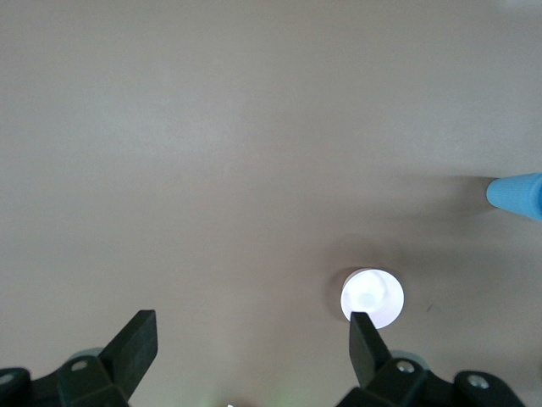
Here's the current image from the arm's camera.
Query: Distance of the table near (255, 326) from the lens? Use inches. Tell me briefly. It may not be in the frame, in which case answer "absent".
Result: Its depth is about 26.4 inches.
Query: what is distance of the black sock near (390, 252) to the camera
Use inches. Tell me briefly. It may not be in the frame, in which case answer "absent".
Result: absent
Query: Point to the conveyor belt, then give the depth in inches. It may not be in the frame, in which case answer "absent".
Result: absent
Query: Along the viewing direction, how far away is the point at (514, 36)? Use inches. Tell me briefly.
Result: 23.2 inches.
